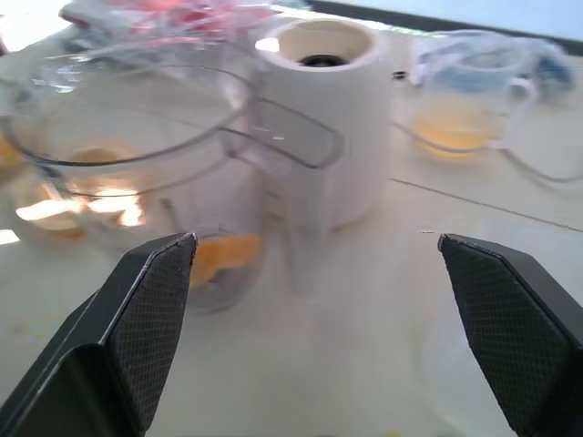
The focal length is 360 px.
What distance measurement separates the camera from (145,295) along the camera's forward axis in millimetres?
68

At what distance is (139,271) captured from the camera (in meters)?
0.070

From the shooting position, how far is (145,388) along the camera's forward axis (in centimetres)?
6.6

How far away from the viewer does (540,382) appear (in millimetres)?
62

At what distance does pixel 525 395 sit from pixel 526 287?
0.020 metres

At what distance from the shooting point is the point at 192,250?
10.2cm

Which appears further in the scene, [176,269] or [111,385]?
[176,269]

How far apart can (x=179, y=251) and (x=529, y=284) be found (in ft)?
0.248

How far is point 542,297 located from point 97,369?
0.077m

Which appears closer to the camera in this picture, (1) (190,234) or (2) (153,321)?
(2) (153,321)

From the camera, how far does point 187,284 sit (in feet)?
0.310

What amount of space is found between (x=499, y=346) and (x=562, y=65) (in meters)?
0.544

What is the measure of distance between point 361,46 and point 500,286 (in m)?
0.273

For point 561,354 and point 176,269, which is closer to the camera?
point 561,354

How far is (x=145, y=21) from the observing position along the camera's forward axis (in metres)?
0.555

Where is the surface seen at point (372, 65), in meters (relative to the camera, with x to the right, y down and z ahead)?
(0.059, -0.108, 0.250)

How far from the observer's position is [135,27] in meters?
0.545

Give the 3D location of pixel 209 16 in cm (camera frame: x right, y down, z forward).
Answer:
(-12.4, -32.0, 56.2)

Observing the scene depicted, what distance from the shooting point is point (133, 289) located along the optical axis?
6.6 cm

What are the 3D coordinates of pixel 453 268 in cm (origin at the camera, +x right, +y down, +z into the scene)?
(4.4, 1.3, 9.5)
